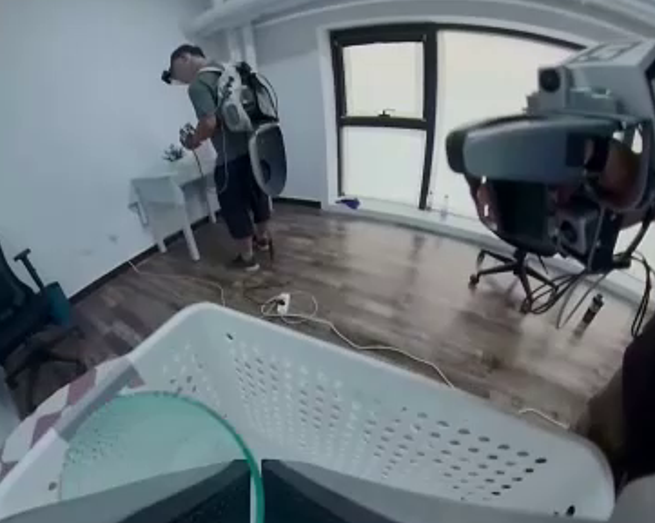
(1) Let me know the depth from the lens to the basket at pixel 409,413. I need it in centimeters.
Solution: 19.4
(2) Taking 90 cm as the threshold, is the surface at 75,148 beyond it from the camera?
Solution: Yes
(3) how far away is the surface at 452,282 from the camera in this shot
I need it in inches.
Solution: 78.5
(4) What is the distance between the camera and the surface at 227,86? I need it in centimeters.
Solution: 146.5
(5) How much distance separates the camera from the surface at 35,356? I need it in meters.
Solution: 1.033
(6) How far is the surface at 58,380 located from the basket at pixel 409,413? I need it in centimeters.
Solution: 189.9
